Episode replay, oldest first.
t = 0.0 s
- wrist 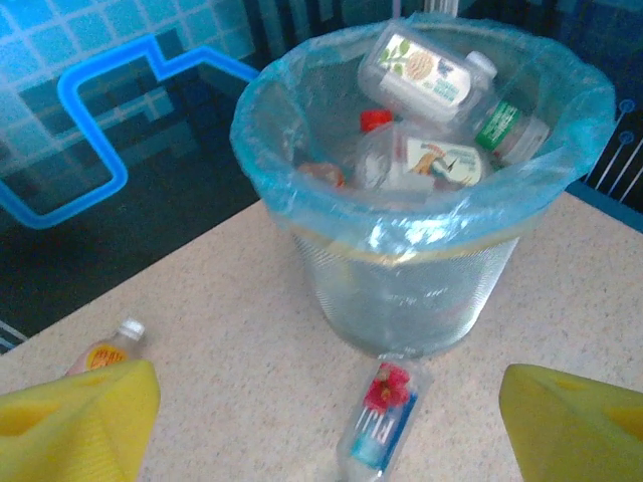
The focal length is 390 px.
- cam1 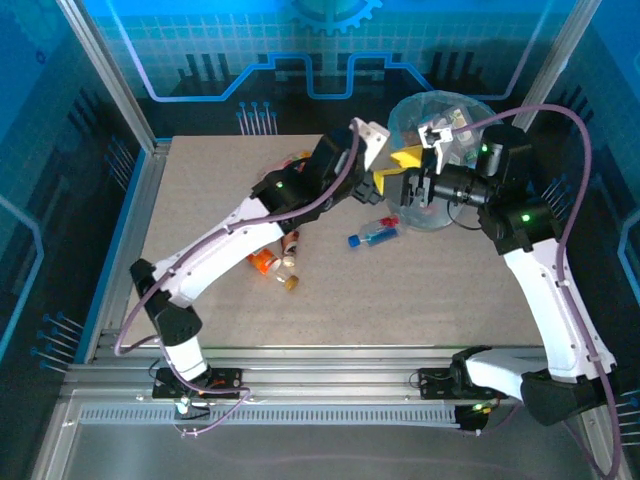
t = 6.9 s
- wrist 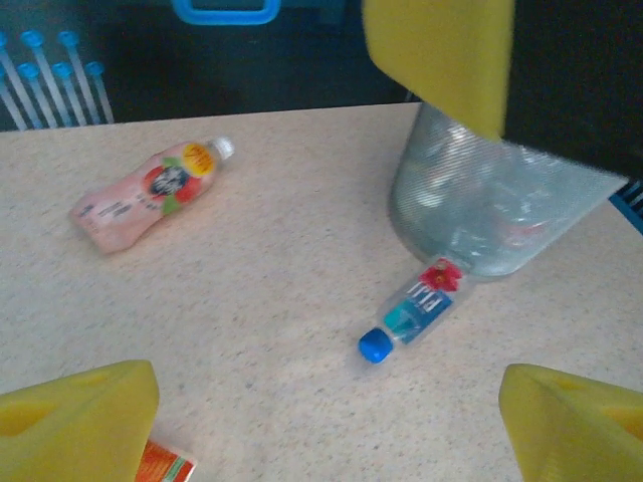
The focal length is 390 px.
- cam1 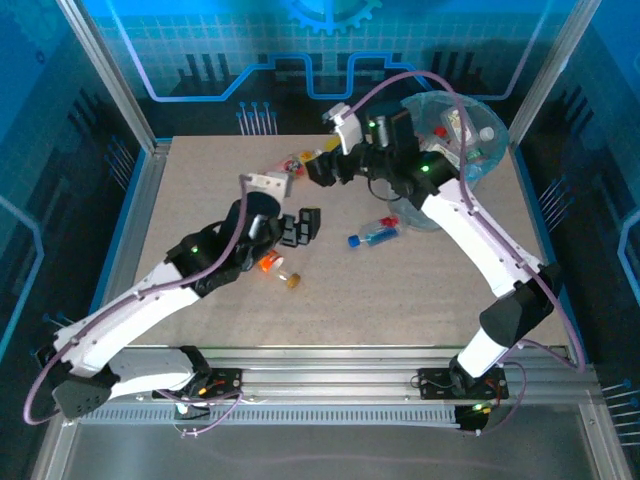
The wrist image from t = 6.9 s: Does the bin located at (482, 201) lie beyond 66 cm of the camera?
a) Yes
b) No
b
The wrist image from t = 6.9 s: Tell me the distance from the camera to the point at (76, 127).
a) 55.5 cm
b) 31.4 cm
a
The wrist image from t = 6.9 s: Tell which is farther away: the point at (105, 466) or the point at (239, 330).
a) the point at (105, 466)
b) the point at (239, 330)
b
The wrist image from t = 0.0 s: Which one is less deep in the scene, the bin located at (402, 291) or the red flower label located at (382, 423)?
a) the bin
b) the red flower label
a
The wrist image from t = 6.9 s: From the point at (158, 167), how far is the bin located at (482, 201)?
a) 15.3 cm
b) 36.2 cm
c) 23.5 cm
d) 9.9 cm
b
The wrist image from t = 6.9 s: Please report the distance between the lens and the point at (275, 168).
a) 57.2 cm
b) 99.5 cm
a
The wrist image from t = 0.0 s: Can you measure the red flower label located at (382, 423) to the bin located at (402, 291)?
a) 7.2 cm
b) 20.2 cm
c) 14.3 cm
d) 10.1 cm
c
